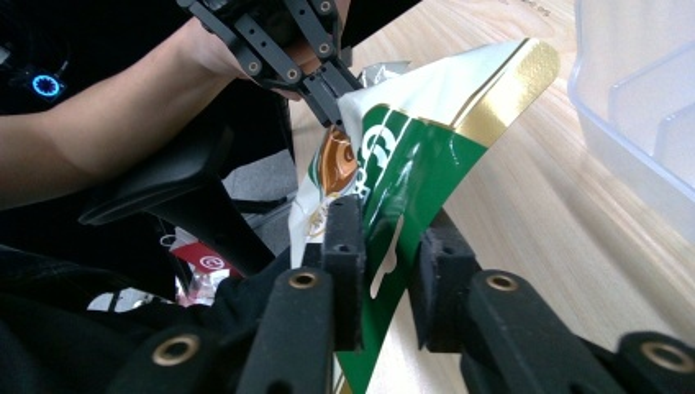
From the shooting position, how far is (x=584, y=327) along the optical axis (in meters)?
0.166

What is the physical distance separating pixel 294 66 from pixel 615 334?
201mm

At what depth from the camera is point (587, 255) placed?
18.2 centimetres

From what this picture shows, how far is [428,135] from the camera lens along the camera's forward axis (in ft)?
0.281

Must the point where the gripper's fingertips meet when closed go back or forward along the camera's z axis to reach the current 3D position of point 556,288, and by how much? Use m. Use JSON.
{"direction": "forward", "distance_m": 0.069}

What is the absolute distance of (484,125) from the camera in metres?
0.078

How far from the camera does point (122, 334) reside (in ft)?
1.076

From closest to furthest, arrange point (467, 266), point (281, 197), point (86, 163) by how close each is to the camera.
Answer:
point (467, 266) → point (86, 163) → point (281, 197)

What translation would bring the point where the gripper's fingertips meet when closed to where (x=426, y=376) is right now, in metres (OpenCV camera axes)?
(0.034, 0.090, 0.078)

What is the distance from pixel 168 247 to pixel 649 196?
123.2cm

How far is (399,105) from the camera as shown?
3.81 inches

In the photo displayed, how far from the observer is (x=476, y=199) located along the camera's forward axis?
0.235 meters

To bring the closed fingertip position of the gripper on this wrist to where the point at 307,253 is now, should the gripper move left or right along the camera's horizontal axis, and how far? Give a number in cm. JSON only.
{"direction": "left", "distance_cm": 1.9}

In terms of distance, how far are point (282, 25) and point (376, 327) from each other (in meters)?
0.176

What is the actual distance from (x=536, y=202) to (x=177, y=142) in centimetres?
33.6

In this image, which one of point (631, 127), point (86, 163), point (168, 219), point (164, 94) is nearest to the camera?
point (631, 127)

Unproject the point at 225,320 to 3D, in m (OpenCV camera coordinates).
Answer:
(-0.122, 0.124, 0.356)

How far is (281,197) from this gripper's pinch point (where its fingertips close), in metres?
1.360

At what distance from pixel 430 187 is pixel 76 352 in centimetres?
33.5

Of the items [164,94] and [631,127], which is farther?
[164,94]

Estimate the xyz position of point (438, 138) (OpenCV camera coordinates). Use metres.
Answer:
(0.021, -0.014, 0.083)

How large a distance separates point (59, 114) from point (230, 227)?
0.697ft

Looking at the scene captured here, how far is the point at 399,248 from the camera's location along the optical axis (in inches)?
3.51

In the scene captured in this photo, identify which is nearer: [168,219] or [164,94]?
[164,94]

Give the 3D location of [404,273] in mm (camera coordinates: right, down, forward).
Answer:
(14, 19, 88)

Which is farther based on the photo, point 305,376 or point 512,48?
point 512,48

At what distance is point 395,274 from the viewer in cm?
8.9
